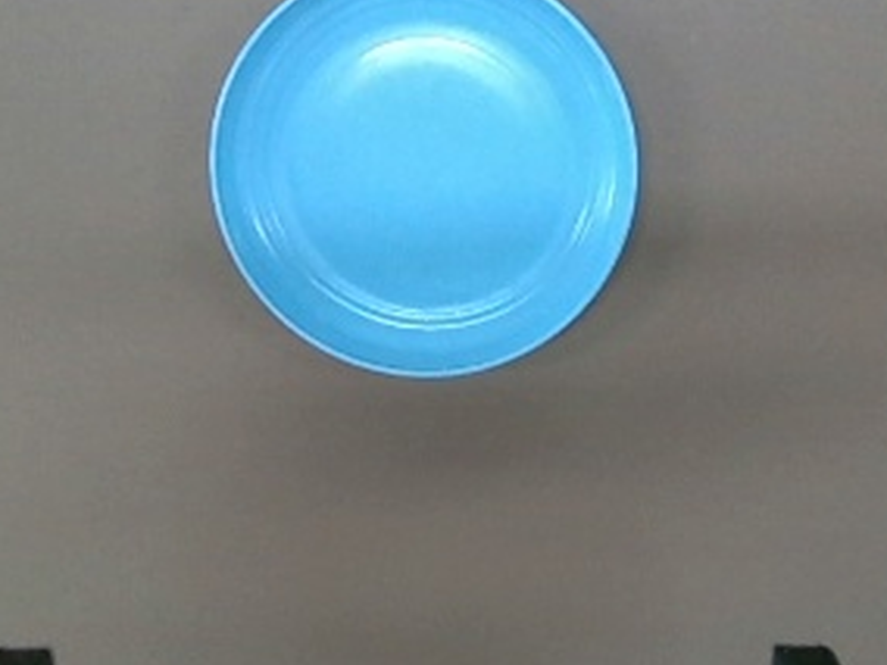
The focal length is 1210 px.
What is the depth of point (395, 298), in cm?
58.4
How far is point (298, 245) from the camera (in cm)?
57.8
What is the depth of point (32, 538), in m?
0.626
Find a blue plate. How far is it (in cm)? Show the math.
Location: (426, 138)
Edge pixels: (210, 165), (635, 165)
Apparent span = 635 - 210 = 425 px
True span ≈ 19.5 cm
Distance from the camera = focal length · true span / apparent span = 1210 · 19.5 / 425 = 55.5 cm
